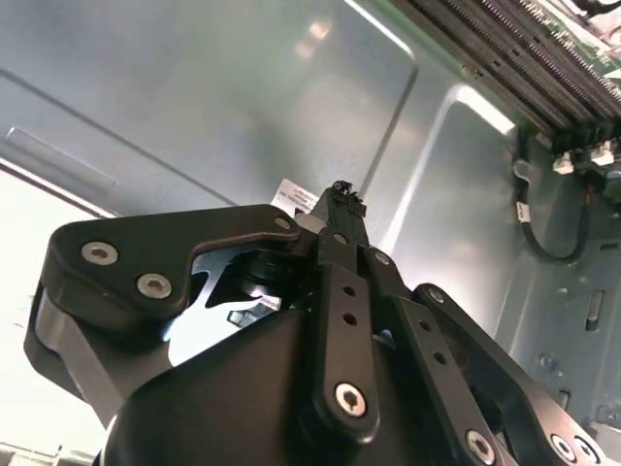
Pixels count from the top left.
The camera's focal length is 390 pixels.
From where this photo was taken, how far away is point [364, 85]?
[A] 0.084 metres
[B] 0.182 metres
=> B
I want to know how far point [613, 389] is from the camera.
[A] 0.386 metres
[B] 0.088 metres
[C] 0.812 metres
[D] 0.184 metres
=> D
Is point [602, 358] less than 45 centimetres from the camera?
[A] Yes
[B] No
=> A
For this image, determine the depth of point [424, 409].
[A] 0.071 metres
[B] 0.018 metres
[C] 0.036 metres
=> A
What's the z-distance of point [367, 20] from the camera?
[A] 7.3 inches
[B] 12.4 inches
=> A
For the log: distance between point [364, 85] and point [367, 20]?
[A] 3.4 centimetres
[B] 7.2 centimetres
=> A
